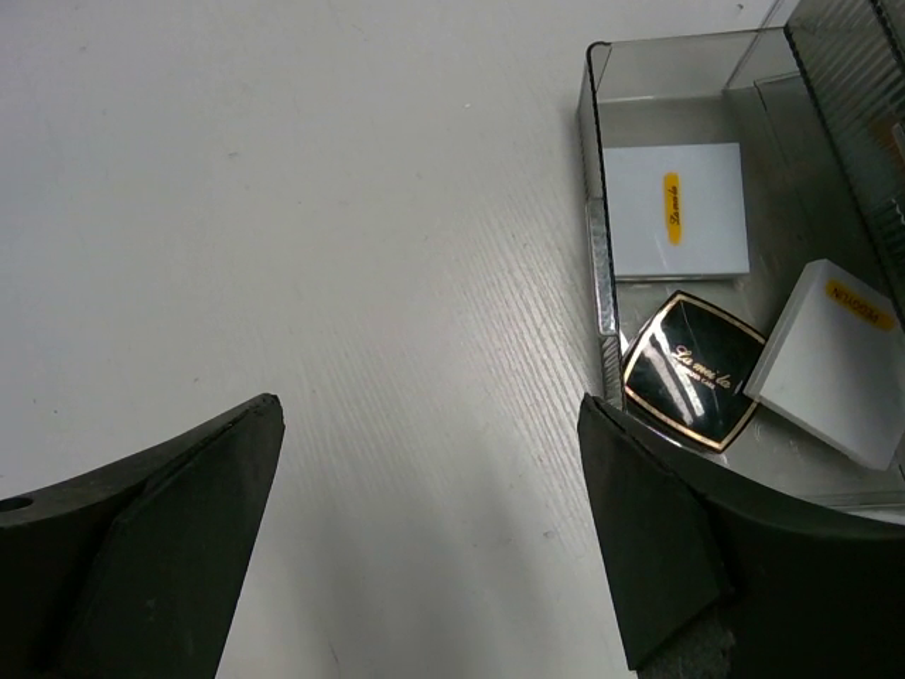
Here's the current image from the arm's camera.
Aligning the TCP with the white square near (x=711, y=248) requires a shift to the right.
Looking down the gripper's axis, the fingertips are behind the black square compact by 9.2 cm.
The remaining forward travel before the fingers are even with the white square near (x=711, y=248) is 14.6 cm.
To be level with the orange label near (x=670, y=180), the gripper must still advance 18.2 cm.
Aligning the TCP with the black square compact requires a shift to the right.
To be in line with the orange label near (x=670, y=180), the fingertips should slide 12.5 cm to the right.
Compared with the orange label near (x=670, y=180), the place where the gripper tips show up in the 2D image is lower.
